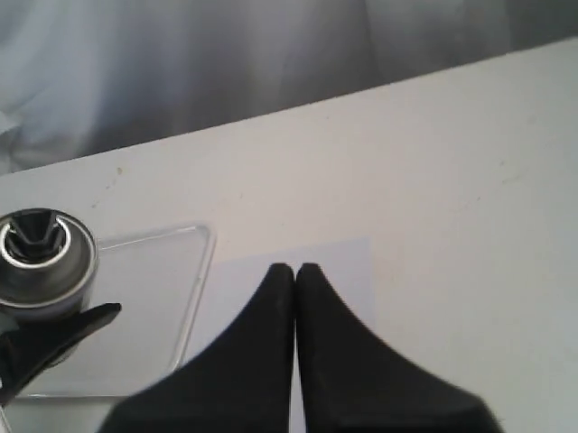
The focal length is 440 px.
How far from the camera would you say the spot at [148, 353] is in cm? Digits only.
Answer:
42.8
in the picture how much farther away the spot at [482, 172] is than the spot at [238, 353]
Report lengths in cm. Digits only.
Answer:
35.9
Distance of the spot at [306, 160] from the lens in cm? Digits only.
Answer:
53.5
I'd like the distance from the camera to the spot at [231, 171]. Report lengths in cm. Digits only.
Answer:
57.1
